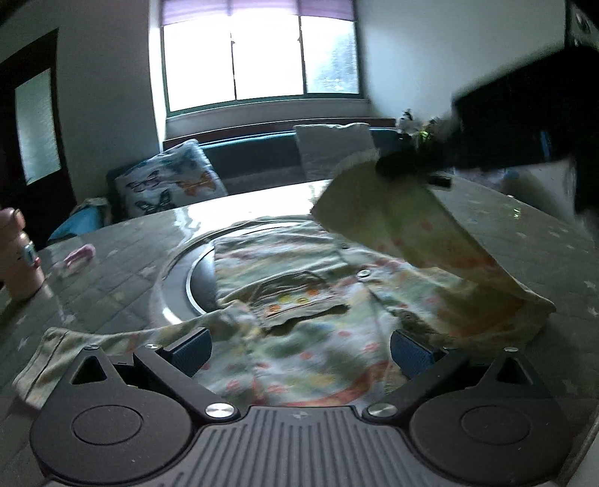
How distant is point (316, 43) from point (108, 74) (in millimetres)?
2047

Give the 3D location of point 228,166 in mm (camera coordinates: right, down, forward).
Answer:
(-500, -658, 1761)

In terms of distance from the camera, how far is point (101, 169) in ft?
5.030

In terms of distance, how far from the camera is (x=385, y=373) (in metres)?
0.168

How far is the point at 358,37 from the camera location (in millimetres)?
2279

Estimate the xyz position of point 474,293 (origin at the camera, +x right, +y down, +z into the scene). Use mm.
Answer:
(169, 30, 235)

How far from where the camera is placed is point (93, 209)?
125.6 cm

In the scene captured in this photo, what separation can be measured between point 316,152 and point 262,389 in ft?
6.149

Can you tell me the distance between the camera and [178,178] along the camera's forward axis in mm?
1479

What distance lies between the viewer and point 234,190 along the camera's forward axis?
1.817m

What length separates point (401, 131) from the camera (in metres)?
2.043

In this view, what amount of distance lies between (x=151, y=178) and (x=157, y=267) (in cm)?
138.3

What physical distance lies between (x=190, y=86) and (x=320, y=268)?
8.812 feet

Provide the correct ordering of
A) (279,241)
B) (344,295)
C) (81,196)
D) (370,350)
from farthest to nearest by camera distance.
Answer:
(81,196) → (279,241) → (344,295) → (370,350)

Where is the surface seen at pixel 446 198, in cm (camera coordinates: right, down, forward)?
(30.4, -13.7, 52.0)

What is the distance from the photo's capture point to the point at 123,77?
130.6cm

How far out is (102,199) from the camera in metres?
1.359

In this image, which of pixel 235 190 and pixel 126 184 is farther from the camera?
pixel 235 190

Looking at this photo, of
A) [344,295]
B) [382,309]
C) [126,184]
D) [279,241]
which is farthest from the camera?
[126,184]

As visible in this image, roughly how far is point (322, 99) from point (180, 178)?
1.754 metres

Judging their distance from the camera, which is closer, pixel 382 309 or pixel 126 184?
pixel 382 309

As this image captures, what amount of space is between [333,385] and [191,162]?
1675mm

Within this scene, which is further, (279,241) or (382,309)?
(279,241)
